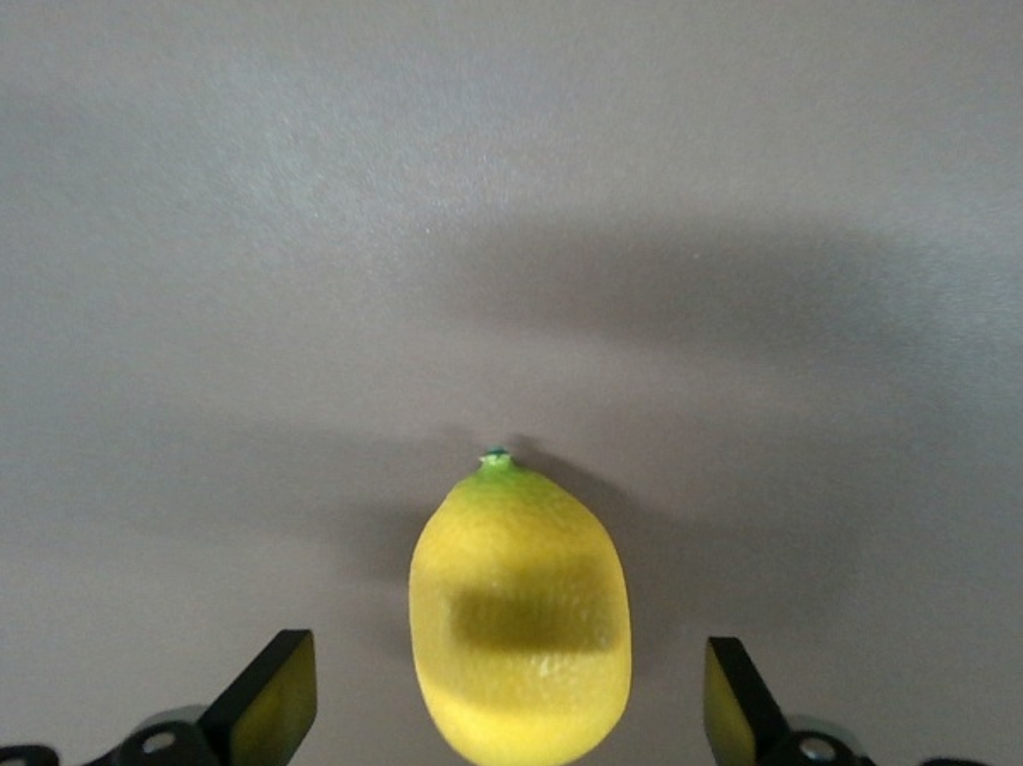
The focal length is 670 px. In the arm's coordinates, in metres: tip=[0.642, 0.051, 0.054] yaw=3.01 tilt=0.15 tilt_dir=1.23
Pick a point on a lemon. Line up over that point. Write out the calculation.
Lemon: at (520, 621)
Going straight down, the gripper lands at: (511, 668)
Error right in the image ≈ 0.003 m
Error up in the image ≈ 0.013 m
Image right, in the arm's axes = (cos(yaw), sin(yaw)) = (cos(3.01), sin(3.01)) = (-0.991, 0.131)
Image up, in the arm's axes = (-sin(yaw), cos(yaw)) = (-0.131, -0.991)
Move = error right · image right + error up · image up = 0.003 · (-0.991, 0.131) + 0.013 · (-0.131, -0.991) = (-0.005, -0.012) m
New position = tip + move = (0.642, 0.051) + (-0.005, -0.012) = (0.637, 0.039) m
Length of the move = √((-0.005)² + (-0.012)²) = 0.013 m
Lined up before the move (within 0.02 m)? 0.013 < 0.02, so yes
